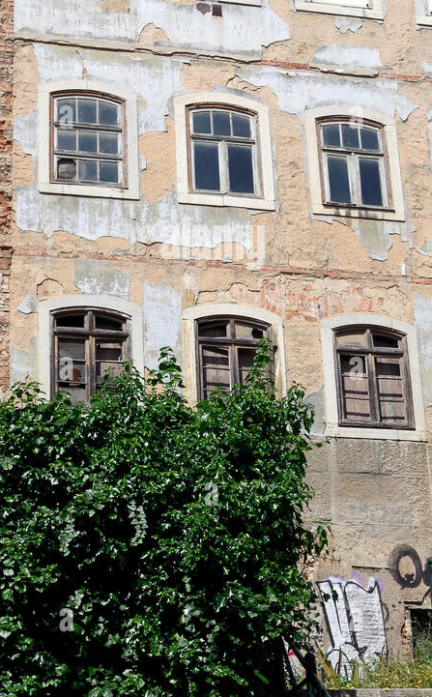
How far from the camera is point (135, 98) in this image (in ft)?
70.4

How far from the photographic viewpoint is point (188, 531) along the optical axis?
14.2m

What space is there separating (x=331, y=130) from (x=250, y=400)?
7.98m

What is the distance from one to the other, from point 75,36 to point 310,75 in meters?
3.58

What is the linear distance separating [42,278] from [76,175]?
1.71 m

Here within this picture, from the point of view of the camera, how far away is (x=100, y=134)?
69.5 feet

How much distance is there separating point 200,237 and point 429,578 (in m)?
5.95

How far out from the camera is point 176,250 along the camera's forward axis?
2074cm

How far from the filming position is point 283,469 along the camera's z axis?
15.0 metres

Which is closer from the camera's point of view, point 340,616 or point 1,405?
point 1,405

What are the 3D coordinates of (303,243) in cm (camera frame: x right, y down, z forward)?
(126, -151, 2133)

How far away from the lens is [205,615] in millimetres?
14158

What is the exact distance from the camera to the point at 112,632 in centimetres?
1402

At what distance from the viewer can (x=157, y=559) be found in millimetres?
14317

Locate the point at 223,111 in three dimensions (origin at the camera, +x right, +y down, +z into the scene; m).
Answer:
(0.11, -3.48, 21.82)

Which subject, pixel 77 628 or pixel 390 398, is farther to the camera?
pixel 390 398

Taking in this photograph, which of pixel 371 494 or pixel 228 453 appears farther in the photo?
pixel 371 494

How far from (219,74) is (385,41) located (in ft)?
9.36

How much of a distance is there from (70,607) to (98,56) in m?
10.1

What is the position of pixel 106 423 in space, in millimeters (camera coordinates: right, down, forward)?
(-1091, 752, 14962)

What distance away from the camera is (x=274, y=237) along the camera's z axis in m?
21.3
